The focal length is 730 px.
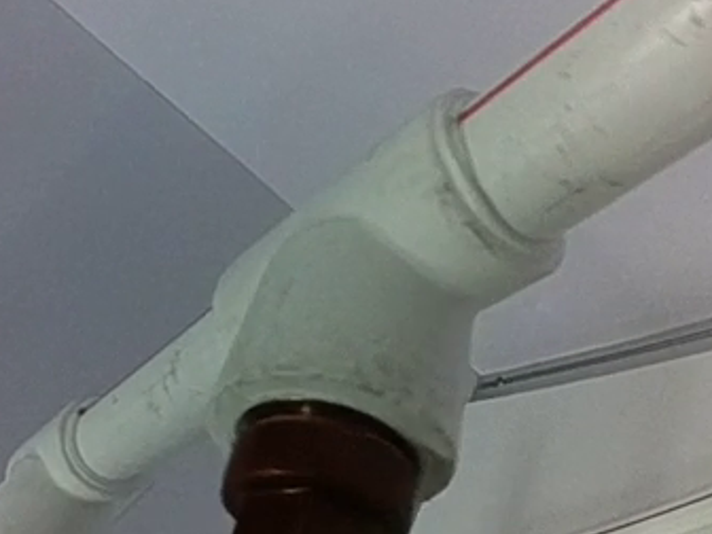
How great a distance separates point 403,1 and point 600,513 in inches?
16.93

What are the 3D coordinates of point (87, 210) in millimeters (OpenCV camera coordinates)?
(-248, -52, 644)

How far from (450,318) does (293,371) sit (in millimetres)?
27

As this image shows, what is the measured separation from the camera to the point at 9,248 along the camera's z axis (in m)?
0.591

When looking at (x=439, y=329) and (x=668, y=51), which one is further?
(x=439, y=329)

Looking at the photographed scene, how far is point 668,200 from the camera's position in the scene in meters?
0.545

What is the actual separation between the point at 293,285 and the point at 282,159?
614 mm

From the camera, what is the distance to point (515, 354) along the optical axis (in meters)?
0.796

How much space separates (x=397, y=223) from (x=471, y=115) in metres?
0.021

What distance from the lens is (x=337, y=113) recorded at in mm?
639

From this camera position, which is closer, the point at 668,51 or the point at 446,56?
the point at 668,51

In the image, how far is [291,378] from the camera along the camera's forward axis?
109 millimetres

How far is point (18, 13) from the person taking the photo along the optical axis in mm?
649

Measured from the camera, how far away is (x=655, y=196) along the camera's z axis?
0.549 metres

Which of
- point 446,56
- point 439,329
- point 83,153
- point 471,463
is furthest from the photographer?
point 471,463

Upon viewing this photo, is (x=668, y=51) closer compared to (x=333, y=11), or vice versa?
(x=668, y=51)

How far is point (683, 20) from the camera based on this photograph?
0.291ft

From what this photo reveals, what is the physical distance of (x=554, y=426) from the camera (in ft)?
2.220

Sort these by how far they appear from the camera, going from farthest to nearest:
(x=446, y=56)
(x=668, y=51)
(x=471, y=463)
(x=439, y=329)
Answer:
(x=471, y=463) > (x=446, y=56) > (x=439, y=329) > (x=668, y=51)

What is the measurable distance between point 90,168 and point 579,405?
51.8cm

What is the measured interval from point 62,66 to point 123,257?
0.673ft

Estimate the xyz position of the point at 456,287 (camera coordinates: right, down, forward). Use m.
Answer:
(0.016, 0.003, 0.118)

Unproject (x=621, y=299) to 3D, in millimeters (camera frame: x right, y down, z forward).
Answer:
(249, 30, 654)
